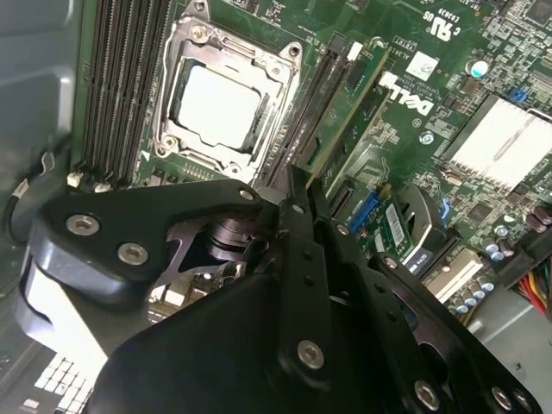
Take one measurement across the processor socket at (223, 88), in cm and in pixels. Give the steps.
True span ≈ 8.2 cm
Opposite edges: (197, 162), (241, 39)
Apparent span = √((241 - 197)² + (162 - 39)²) = 131 px
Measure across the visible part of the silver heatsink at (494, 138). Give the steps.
True span ≈ 4.6 cm
Opposite edges: (470, 120), (533, 167)
Apparent span = √((533 - 470)² + (167 - 120)²) = 79 px
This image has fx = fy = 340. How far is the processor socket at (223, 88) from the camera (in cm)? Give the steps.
Depth = focal length × true span / apparent span = 340 × 8.2 / 131 = 21.3 cm
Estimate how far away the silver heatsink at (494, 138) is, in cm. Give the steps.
Depth = focal length × true span / apparent span = 340 × 4.6 / 79 = 19.8 cm
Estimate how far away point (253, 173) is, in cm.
22.9
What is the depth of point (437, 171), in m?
0.21
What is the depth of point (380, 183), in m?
0.22
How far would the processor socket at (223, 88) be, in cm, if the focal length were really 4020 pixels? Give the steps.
Depth = focal length × true span / apparent span = 4020 × 8.2 / 131 = 251.6 cm
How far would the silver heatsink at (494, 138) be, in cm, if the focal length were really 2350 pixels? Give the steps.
Depth = focal length × true span / apparent span = 2350 × 4.6 / 79 = 136.8 cm
